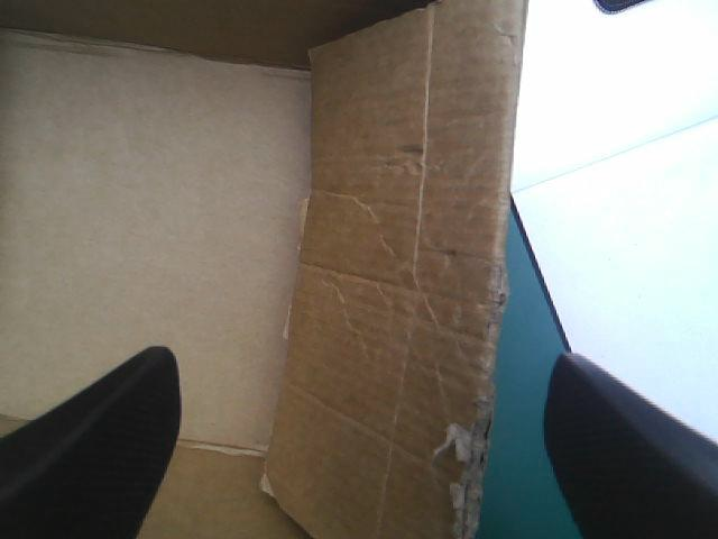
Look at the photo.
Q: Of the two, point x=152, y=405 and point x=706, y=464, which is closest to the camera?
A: Point x=706, y=464.
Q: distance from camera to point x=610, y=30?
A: 10.1 inches.
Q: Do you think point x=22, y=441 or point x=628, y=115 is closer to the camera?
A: Point x=22, y=441.
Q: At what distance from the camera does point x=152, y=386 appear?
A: 4.2 inches.
